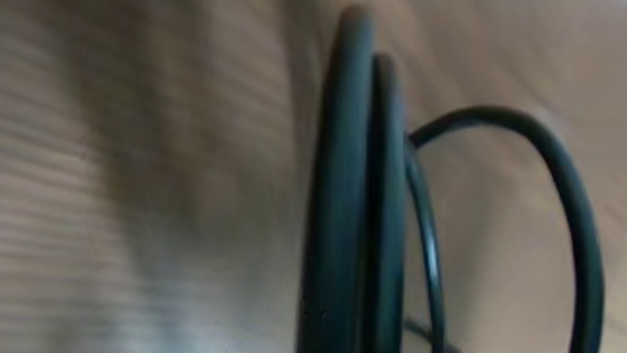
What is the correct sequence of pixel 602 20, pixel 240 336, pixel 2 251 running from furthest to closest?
pixel 602 20
pixel 240 336
pixel 2 251

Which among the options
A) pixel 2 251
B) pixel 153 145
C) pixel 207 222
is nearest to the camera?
pixel 2 251

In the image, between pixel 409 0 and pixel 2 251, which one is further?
pixel 409 0

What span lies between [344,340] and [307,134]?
145 mm

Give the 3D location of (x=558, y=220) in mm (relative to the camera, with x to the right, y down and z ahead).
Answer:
(197, 36, 497)

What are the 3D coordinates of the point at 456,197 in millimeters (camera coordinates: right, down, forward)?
(74, 11, 322)

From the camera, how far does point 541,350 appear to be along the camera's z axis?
0.67m

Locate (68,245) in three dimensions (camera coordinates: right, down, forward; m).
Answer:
(-0.059, 0.017, 0.152)

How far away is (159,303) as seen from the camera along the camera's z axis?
0.18 m

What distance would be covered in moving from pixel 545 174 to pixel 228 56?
0.31 metres

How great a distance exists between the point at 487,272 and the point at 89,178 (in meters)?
0.32

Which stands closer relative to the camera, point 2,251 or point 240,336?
point 2,251

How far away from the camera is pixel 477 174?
0.33m

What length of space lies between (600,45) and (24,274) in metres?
0.38

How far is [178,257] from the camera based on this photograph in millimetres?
183

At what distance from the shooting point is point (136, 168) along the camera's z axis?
159 mm

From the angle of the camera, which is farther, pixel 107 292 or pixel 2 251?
pixel 107 292

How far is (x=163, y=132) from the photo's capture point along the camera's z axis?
0.532 ft

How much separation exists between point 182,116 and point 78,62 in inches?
1.30

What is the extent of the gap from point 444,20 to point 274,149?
0.311ft

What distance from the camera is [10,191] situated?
136 mm

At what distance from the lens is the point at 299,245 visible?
22.8cm

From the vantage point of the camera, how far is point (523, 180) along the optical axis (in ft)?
1.29
